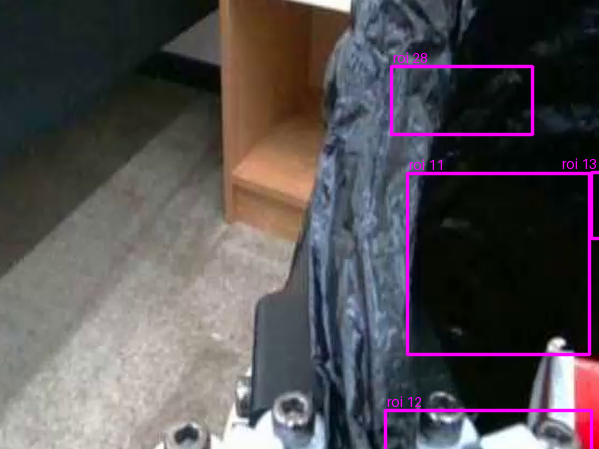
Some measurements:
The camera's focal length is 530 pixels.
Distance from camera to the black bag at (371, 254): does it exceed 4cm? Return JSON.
{"answer": true}
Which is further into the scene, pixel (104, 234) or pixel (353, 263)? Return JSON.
{"answer": "pixel (104, 234)"}
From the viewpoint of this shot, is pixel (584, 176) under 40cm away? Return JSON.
{"answer": true}
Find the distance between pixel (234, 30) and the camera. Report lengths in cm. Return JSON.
{"answer_cm": 72.0}
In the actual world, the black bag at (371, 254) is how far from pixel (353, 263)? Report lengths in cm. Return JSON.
{"answer_cm": 0.4}
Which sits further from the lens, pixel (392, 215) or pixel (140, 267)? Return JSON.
{"answer": "pixel (140, 267)"}
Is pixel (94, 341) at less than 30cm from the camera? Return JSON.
{"answer": false}
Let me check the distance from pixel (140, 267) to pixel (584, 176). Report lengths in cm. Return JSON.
{"answer_cm": 65.0}
